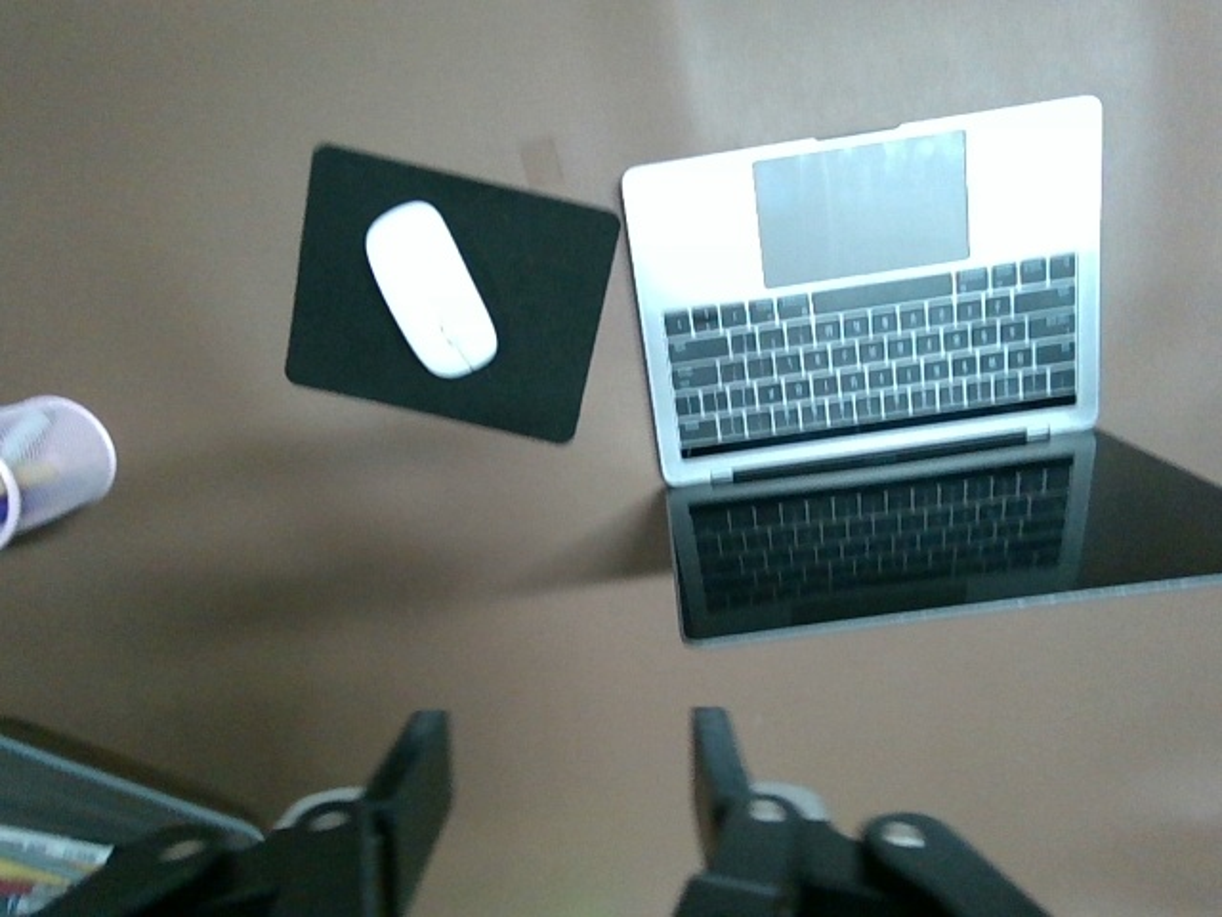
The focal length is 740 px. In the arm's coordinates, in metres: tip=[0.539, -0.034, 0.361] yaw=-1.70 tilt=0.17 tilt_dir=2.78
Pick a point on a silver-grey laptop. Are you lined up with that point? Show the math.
Silver-grey laptop: at (871, 285)
Where the gripper would land: (621, 422)
Gap right in the image ≈ 0.167 m
Gap up in the image ≈ 0.089 m
Image right, in the arm's axes = (cos(yaw), sin(yaw)) = (cos(-1.70), sin(-1.70)) = (-0.129, -0.992)
Image up, in the arm's axes = (-sin(yaw), cos(yaw)) = (0.992, -0.129)
Move = gap right × image right + gap up × image up = 0.167 × (-0.129, -0.992) + 0.089 × (0.992, -0.129) = (0.067, -0.177) m
Target = tip + move = (0.539, -0.034) + (0.067, -0.177) = (0.606, -0.211) m
Length of the move = √(0.067² + (-0.177)²) = 0.189 m
Lined up (within 0.02 m)? 0.189 ≥ 0.02, so no
